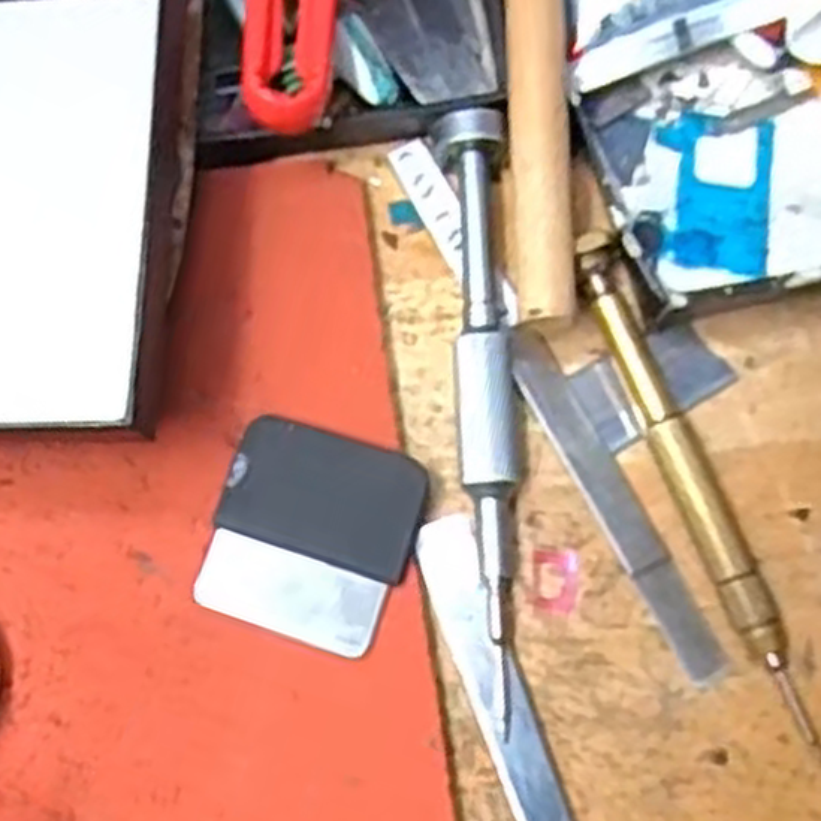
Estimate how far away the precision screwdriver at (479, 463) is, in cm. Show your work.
Opposite edges: (467, 109), (499, 734)
True span parallel to the image plane ~ 12.8 cm
Span in pixels = sqrt((499 - 467)**2 + (734 - 109)**2) = 626 px
Focal length ~ 1180 px
Depth = focal length * true span / span in pixels = 1180 * 12.8 / 626 = 24.1 cm
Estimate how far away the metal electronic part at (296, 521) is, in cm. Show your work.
Opposite edges: (349, 436), (282, 636)
True span parallel to the image plane ~ 4.2 cm
Span in pixels = sqrt((349 - 282)**2 + (636 - 436)**2) = 211 px
Depth = focal length * true span / span in pixels = 1180 * 4.2 / 211 = 23.5 cm
